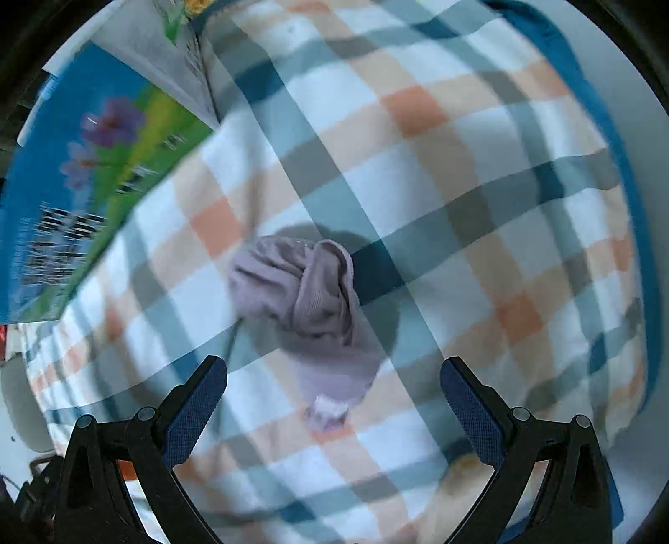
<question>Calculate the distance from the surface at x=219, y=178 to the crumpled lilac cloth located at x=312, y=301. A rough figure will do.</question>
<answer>around 4 inches</answer>
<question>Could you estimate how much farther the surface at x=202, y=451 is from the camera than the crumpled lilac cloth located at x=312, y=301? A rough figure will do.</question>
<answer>around 1 inch</answer>
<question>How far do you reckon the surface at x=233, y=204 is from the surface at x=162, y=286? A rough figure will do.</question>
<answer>around 3 inches</answer>
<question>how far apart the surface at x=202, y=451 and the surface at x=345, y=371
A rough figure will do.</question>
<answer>around 6 inches</answer>
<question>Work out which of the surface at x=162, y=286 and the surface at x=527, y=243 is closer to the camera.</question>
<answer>the surface at x=527, y=243</answer>
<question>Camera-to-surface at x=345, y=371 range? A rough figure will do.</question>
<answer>around 5 inches</answer>
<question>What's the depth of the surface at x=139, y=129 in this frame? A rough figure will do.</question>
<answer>around 4 inches</answer>
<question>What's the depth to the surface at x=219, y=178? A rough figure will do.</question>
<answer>around 6 inches</answer>
